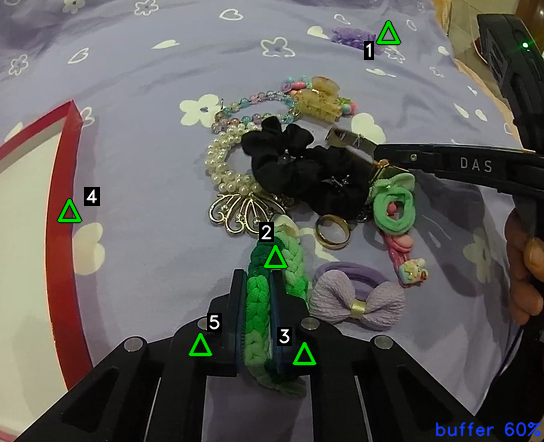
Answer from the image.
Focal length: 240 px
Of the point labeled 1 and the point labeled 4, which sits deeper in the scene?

the point labeled 1

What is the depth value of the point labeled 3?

7.0 centimetres

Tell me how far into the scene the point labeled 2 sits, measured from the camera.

12.1 centimetres

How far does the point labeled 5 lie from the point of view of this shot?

6.9 centimetres

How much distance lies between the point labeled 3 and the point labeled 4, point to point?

17.3 centimetres

